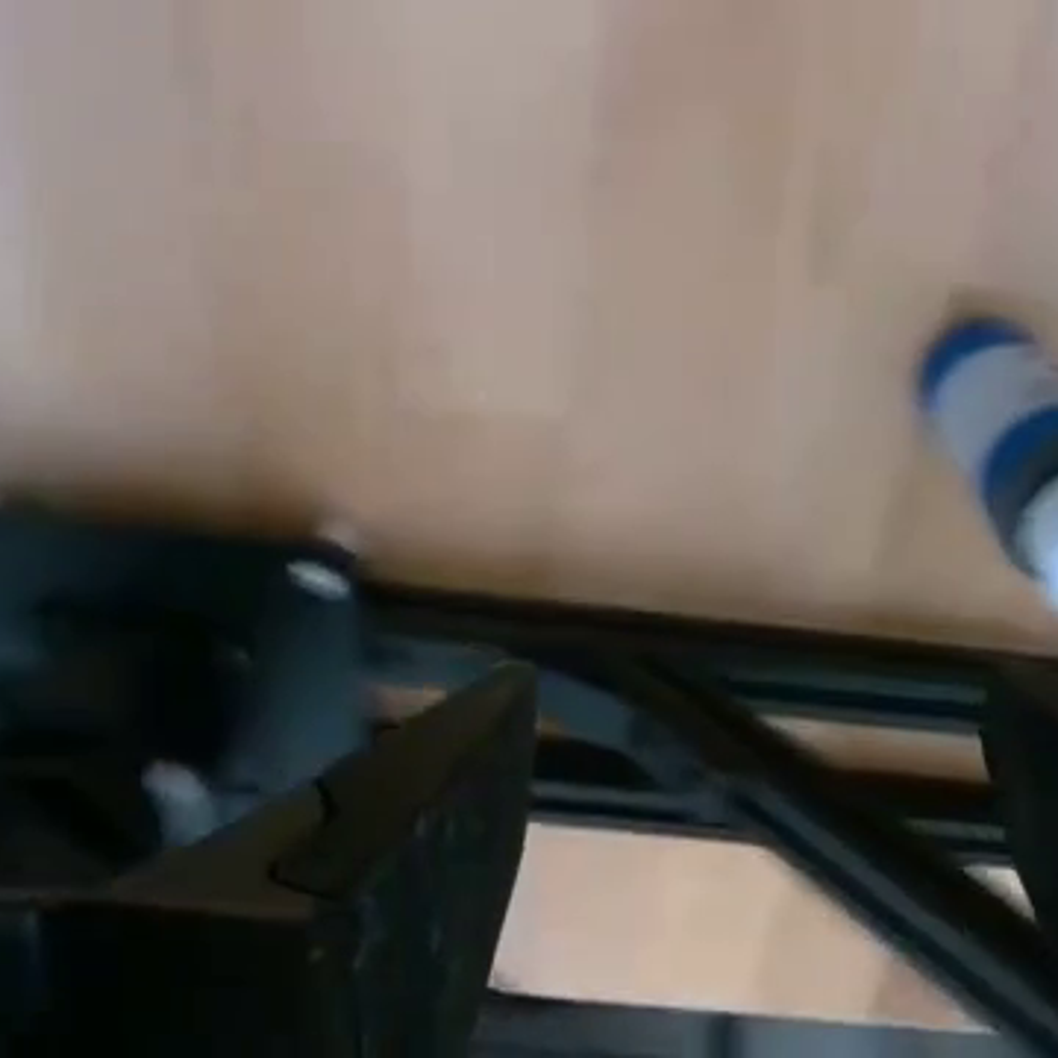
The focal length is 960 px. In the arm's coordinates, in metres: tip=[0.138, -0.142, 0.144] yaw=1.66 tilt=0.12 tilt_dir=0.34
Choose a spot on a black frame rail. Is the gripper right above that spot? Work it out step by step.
Black frame rail: at (871, 689)
Spot straight below the gripper: (666, 344)
Gap right in the picture ≈ 0.060 m
Gap up in the picture ≈ -0.098 m
Picture right, in the arm's axes = (cos(yaw), sin(yaw)) = (cos(1.66), sin(1.66)) = (-0.089, 0.996)
Picture up, in the arm's axes = (-sin(yaw), cos(yaw)) = (-0.996, -0.089)
Move = gap right × picture right + gap up × picture up = 0.060 × (-0.089, 0.996) + (-0.098) × (-0.996, -0.089) = (0.092, 0.068) m
Target = tip + move = (0.138, -0.142) + (0.092, 0.068) = (0.230, -0.074) m
Distance to move = √(0.092² + 0.068²) = 0.114 m
Lined up (within 0.02 m)? 0.114 ≥ 0.02, so no
